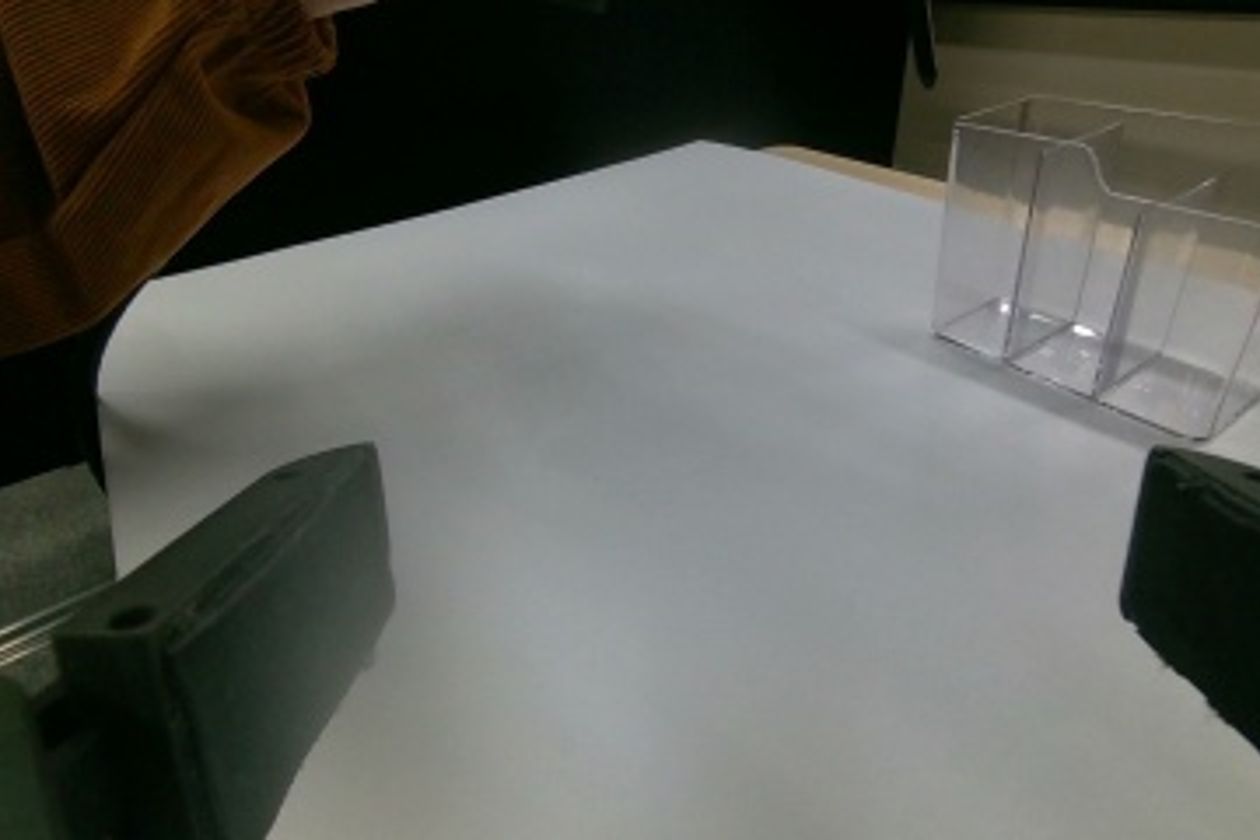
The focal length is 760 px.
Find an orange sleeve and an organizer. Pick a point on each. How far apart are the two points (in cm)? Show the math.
Orange sleeve: at (159, 82), depth ≈ 28.1 cm
Organizer: at (1135, 218), depth ≈ 26.9 cm
Difference in the image plane ≈ 36.0 cm
Depth difference = 28.1 - 26.9 = 1.2 cm
Total distance = sqrt(difference in the image plane^2 + depth difference^2) = sqrt(36.0^2 + 1.2^2) = 36.0 cm
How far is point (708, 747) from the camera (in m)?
0.20
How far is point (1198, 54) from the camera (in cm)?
124.1
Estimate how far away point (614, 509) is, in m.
0.28
